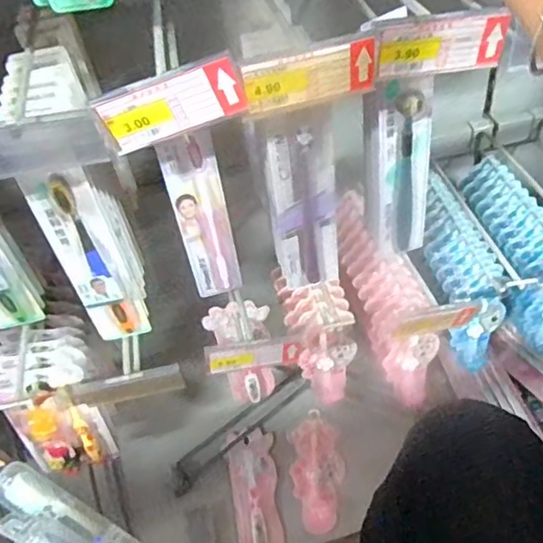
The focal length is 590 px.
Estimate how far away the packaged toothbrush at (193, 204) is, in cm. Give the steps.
Edges: (181, 137), (223, 294)
Actual span parallel to the image plane ~ 15.2 cm
Span in pixels = sqrt((223 - 181)**2 + (294 - 137)**2) = 163 px
Distance = focal length * actual span / span in pixels = 590 * 15.2 / 163 = 55.0 cm
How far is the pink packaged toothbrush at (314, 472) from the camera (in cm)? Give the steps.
Edges: (315, 409), (318, 535)
Actual span parallel to the image plane ~ 18.4 cm
Span in pixels = sqrt((318 - 315)**2 + (535 - 409)**2) = 126 px
Distance = focal length * actual span / span in pixels = 590 * 18.4 / 126 = 86.2 cm
